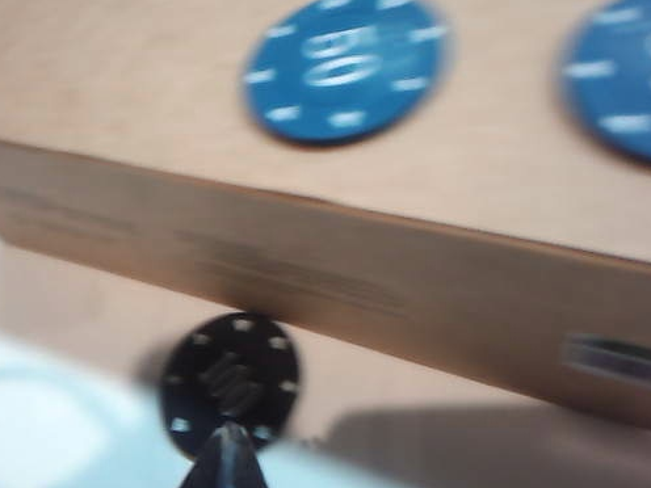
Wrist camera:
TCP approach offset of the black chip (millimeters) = 48
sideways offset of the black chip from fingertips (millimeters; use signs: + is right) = -7
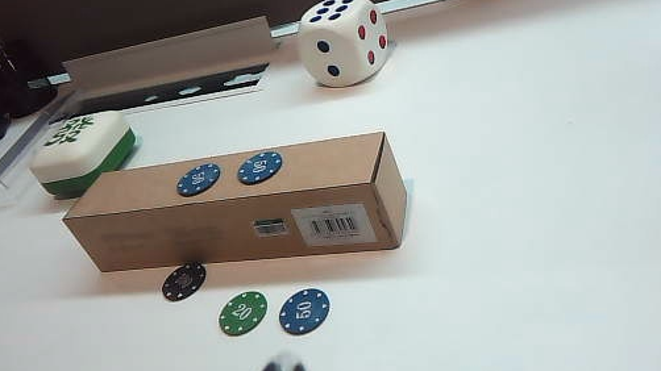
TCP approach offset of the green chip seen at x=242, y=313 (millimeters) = 255
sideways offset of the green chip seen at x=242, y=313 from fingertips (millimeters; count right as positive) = -71
